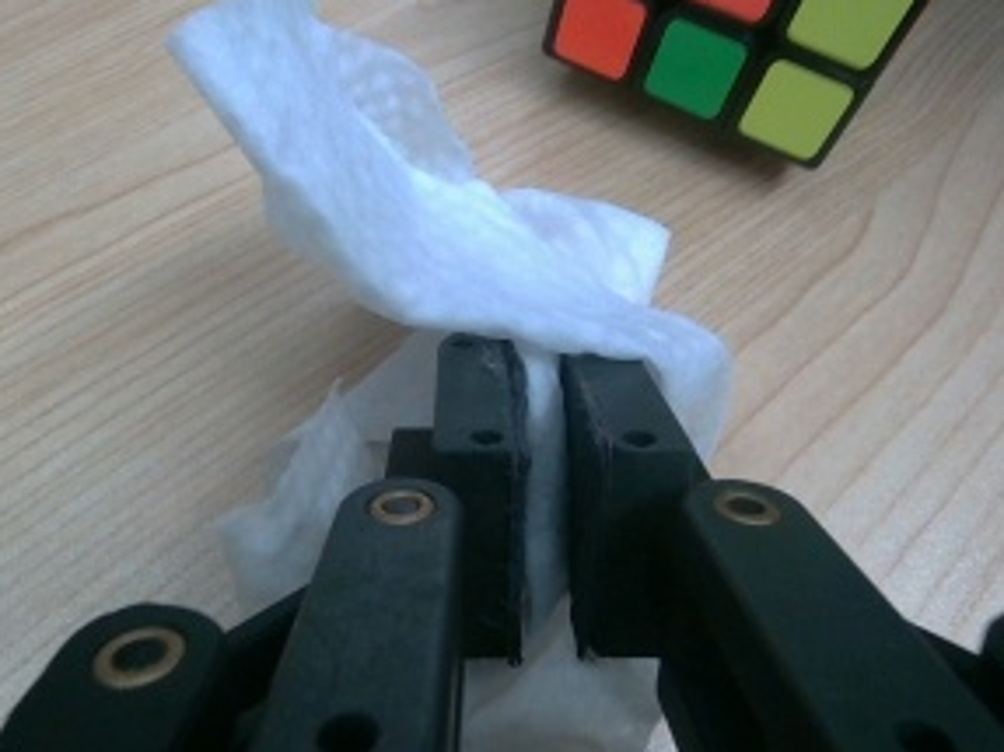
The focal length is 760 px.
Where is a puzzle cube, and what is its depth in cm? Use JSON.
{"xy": [750, 29], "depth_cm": 12.7}
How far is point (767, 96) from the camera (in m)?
0.132
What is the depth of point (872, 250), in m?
0.141
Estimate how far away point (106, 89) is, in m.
0.144
